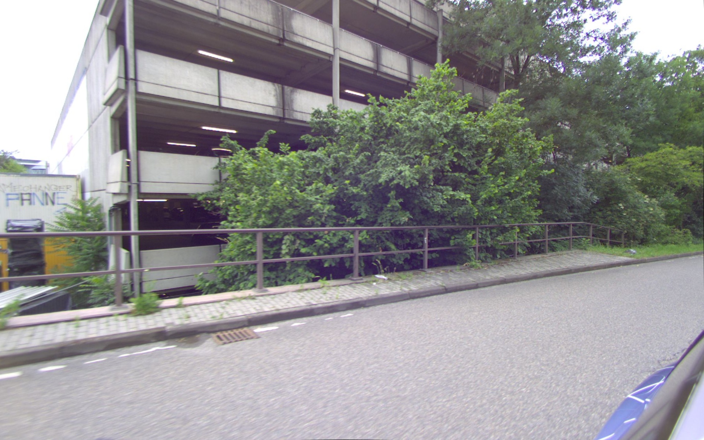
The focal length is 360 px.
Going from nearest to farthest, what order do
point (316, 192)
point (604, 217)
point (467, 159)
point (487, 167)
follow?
point (316, 192) → point (487, 167) → point (467, 159) → point (604, 217)

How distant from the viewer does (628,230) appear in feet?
56.5

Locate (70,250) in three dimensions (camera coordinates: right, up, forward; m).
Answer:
(-10.27, -1.25, 13.53)

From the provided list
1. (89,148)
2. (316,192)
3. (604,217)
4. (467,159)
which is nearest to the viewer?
(316,192)

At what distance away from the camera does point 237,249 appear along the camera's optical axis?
7100 millimetres

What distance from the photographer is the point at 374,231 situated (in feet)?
26.9

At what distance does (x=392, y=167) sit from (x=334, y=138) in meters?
5.01

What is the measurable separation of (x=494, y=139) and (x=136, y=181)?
419 inches

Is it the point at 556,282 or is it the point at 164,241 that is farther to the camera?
the point at 164,241

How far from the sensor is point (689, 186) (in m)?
21.5

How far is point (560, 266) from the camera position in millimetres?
9868

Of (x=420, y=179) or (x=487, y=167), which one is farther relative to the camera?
(x=487, y=167)

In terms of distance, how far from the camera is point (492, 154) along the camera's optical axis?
11.4m

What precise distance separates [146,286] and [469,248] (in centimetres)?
937

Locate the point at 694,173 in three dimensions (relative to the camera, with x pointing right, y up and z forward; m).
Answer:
(18.69, 2.19, 19.59)

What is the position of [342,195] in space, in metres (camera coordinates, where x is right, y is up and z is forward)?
(-0.12, 0.50, 9.45)

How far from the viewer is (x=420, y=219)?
9365mm

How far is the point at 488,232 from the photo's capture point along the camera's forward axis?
981 centimetres

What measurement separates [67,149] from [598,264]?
1256 inches

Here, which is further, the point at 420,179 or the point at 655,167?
the point at 655,167

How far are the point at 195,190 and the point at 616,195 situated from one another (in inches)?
774

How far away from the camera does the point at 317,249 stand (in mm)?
7641

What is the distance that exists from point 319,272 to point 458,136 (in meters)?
5.07
